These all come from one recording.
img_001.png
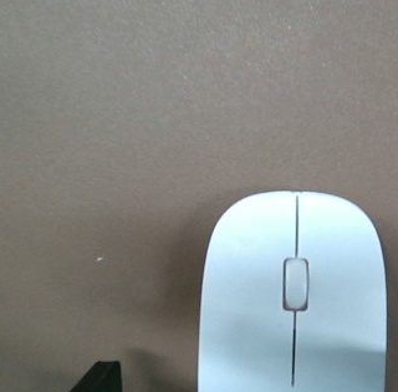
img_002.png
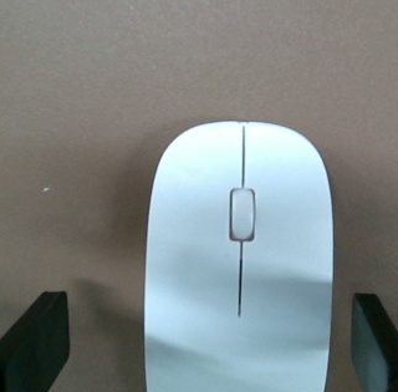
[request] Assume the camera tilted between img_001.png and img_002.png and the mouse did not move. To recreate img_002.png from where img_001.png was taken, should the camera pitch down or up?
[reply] Down
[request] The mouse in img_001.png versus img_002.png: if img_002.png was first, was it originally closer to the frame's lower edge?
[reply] No
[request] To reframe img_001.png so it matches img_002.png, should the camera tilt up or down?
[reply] Down
